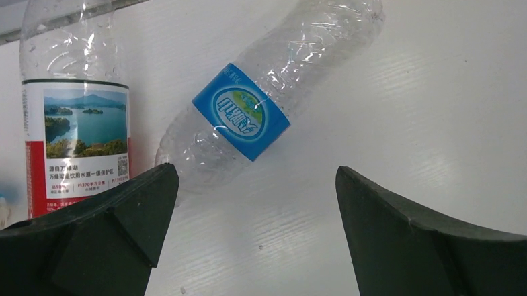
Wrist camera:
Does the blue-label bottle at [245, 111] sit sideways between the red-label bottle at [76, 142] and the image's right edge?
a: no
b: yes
b
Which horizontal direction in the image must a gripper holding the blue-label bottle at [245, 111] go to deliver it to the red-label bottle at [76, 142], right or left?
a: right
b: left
b
